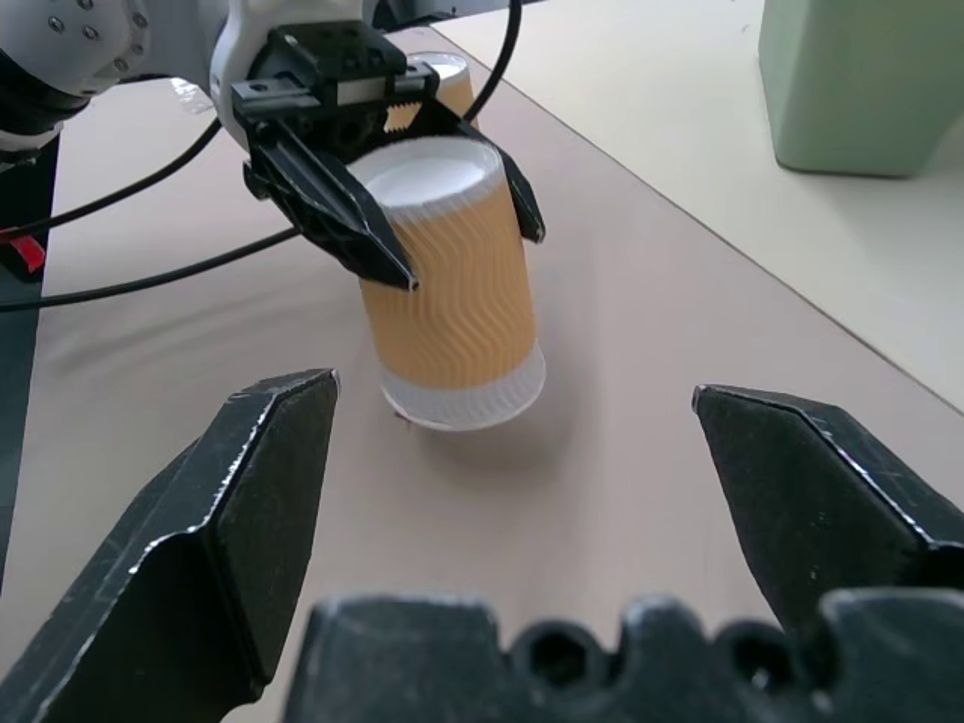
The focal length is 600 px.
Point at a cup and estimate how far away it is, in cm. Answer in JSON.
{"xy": [463, 365], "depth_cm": 21.8}
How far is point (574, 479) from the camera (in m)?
0.25
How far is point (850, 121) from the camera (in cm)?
37.4
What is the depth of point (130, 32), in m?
0.24
